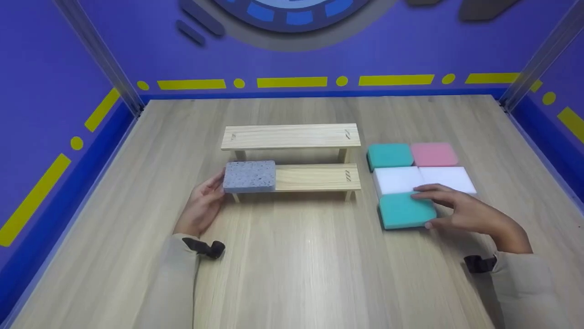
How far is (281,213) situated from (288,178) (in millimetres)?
80

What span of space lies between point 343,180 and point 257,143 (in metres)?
0.200

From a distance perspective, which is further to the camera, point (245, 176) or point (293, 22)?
point (293, 22)

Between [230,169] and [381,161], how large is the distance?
13.84 inches

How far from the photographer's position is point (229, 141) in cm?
52.7

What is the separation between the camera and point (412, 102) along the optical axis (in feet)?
2.455

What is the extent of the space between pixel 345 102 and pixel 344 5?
0.877 ft

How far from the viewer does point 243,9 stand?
598 millimetres

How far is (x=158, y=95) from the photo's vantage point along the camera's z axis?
2.639 ft

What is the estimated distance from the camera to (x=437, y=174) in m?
0.548

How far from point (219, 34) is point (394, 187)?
1.939 ft

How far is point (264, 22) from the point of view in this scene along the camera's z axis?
0.618 m

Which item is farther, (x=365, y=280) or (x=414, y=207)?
(x=414, y=207)

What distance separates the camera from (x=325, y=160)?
62.7 centimetres

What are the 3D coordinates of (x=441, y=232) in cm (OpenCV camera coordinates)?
(31.5, 14.8, 49.8)

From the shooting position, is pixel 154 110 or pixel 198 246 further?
pixel 154 110

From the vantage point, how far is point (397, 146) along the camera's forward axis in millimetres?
603

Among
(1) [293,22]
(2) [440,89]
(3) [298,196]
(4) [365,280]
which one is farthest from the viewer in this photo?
(2) [440,89]

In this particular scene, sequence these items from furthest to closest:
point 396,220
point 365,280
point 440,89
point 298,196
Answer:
point 440,89
point 298,196
point 396,220
point 365,280

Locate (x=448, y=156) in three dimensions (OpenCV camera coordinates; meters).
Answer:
(0.380, -0.008, 0.574)

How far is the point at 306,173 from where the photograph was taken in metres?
0.535

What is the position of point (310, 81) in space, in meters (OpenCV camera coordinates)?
(0.069, -0.243, 0.748)

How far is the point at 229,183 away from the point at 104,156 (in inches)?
18.93
